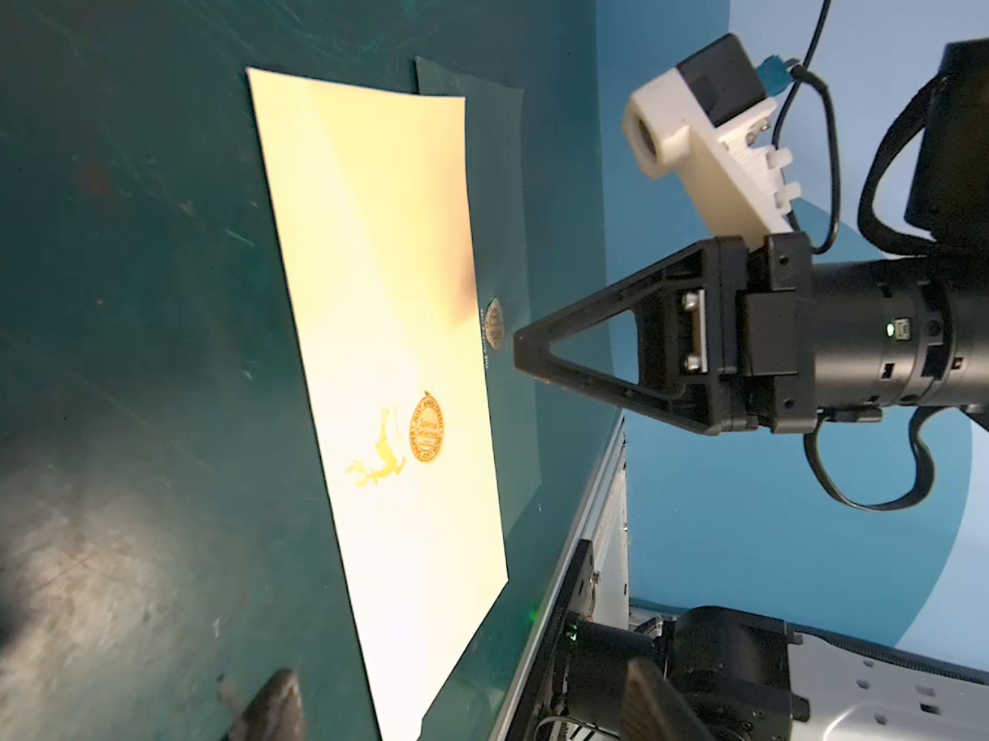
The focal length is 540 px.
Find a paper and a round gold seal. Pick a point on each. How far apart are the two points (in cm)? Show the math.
Paper: at (364, 153), depth ≈ 17.3 cm
Round gold seal: at (429, 413), depth ≈ 22.0 cm
Offset across the image ≈ 8.3 cm
Depth offset = 22.0 - 17.3 = 4.7 cm
Straight-line distance = √(offset across the image² + depth offset²) = √(8.3² + 4.7²) = 9.5 cm
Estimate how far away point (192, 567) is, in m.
0.124
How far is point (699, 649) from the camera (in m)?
0.353
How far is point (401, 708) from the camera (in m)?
0.213
